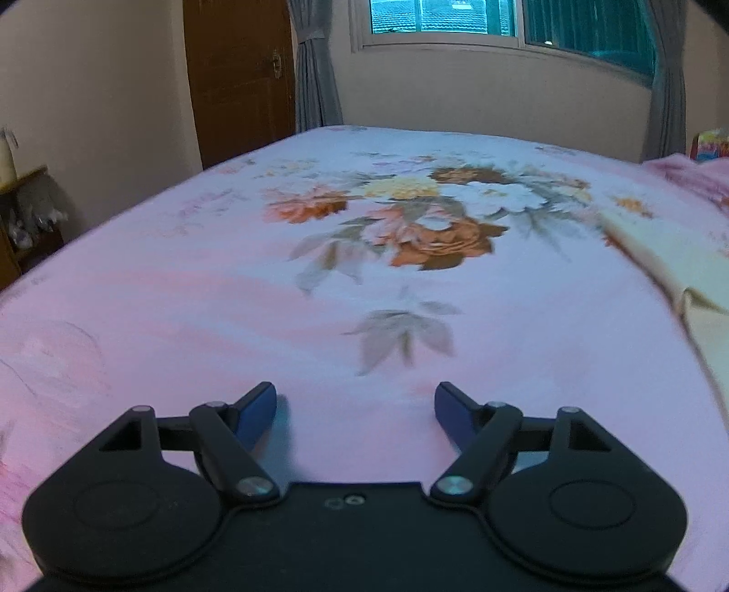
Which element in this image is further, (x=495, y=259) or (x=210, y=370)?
(x=495, y=259)

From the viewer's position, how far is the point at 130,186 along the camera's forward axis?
1688 millimetres

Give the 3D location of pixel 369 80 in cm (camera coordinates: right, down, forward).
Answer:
(7.1, -119.2, 148.0)

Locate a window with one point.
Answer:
(437, 17)

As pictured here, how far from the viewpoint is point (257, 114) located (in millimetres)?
1759

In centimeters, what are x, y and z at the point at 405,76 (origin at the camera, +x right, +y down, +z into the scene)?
(25.1, -118.0, 141.5)

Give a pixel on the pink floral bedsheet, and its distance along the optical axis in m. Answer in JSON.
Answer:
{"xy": [227, 291], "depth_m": 0.228}

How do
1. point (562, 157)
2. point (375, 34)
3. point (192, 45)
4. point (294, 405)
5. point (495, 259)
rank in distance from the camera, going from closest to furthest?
point (294, 405) < point (495, 259) < point (562, 157) < point (375, 34) < point (192, 45)

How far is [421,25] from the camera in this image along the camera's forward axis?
4.226 feet

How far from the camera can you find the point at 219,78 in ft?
5.514

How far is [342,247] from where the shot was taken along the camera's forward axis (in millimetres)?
269

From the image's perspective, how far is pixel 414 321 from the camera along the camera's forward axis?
189 mm

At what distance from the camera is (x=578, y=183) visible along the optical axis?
1.438 feet

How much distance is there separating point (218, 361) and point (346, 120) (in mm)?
1805

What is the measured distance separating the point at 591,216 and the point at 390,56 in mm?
1589

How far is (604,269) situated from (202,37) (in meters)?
2.501

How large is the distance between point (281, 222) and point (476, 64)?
5.236 ft

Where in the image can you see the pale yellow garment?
(684, 269)

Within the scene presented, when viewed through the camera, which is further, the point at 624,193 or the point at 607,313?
the point at 624,193

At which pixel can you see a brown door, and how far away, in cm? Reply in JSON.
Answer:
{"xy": [237, 77], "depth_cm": 164.4}

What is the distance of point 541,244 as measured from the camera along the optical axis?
0.259 meters
